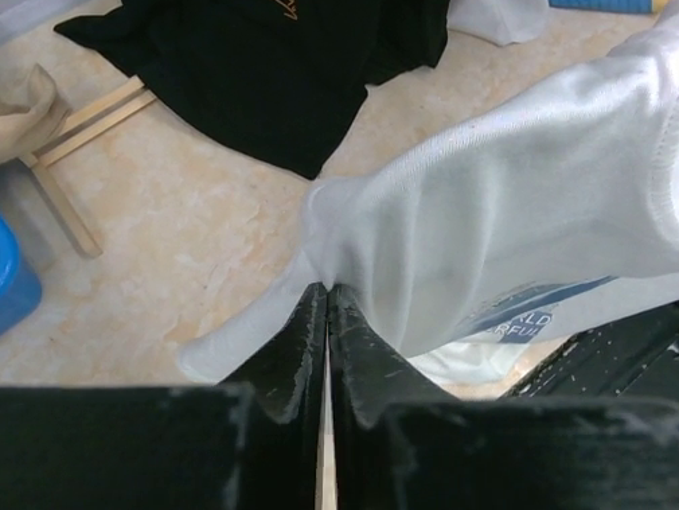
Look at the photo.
Operator: How far does the surface at (x=608, y=41) lie from the point of view of this shot?
Robot: 0.677 meters
Operator: How far off is the surface at (x=635, y=382) from whoever took this picture?
Robot: 0.535 meters
Operator: Work out how far the surface at (x=472, y=378) is from the camera's viewpoint.
Robot: 0.528 meters
Operator: distance from camera to the surface at (x=43, y=237)?
Robot: 0.571 meters
